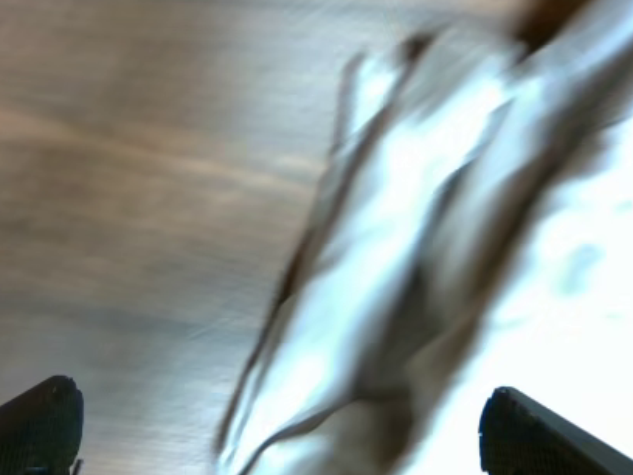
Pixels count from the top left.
Give the along-axis distance from the fingertip plane to the cloth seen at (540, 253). No need to be exact.
Answer: 9 centimetres
Horizontal alignment with the cloth requires moving which way, left or right?
Answer: right
